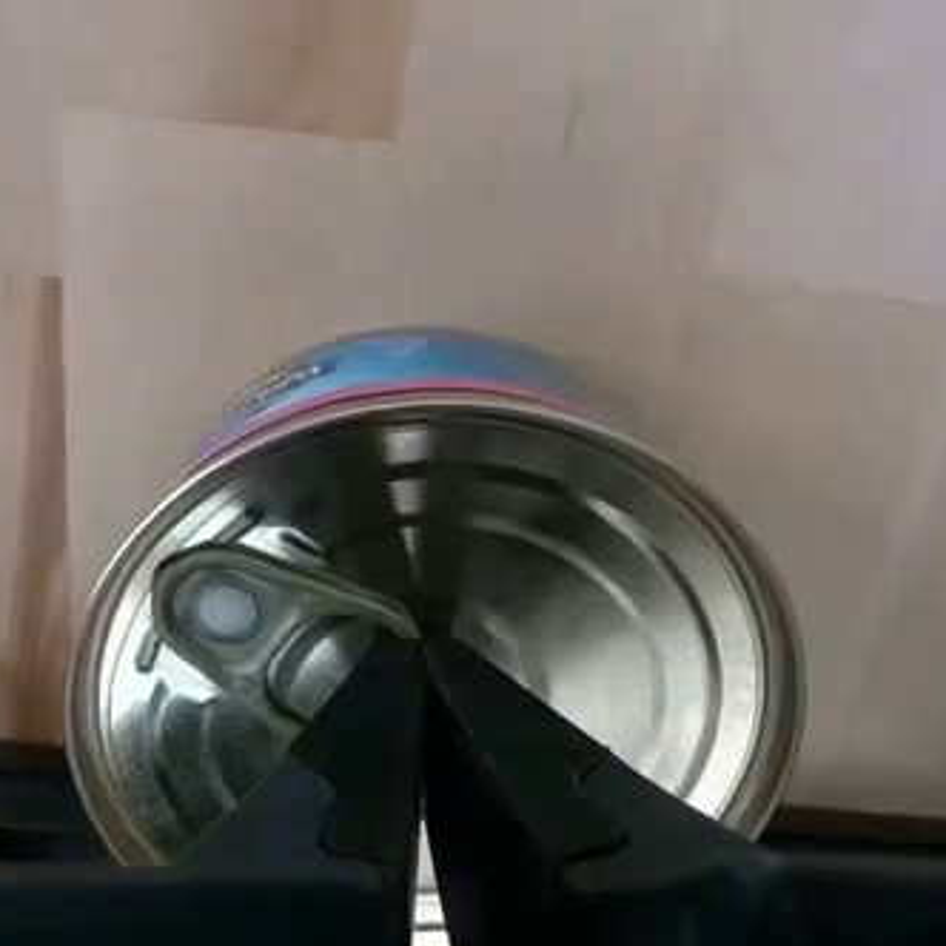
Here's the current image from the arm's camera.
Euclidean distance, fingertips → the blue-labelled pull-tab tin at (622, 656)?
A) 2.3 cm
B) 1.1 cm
A
